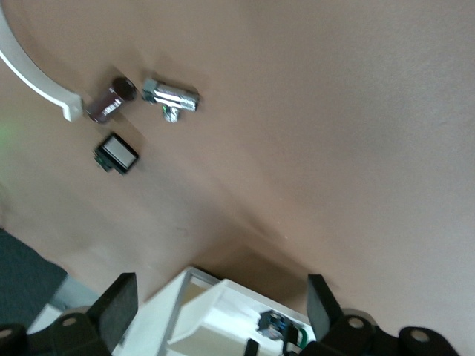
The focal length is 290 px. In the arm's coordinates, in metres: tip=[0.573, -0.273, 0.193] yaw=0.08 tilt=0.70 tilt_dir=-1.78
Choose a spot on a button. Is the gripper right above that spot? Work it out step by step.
Button: at (273, 325)
Spot straight below the gripper: (272, 113)
Error right in the picture ~ 0.036 m
Error up in the picture ~ -0.302 m
Picture right, in the arm's axes = (cos(yaw), sin(yaw)) = (cos(0.08), sin(0.08)) = (0.997, 0.080)
Picture up, in the arm's axes = (-sin(yaw), cos(yaw)) = (-0.080, 0.997)
Move = error right * picture right + error up * picture up = 0.036 * (0.997, 0.080) + (-0.302) * (-0.080, 0.997) = (0.060, -0.298) m
New position = tip + move = (0.573, -0.273) + (0.060, -0.298) = (0.633, -0.571) m
Distance to move = sqrt(0.060**2 + (-0.298)**2) = 0.304 m
Lined up (within 0.02 m)? 0.304 >= 0.02, so no
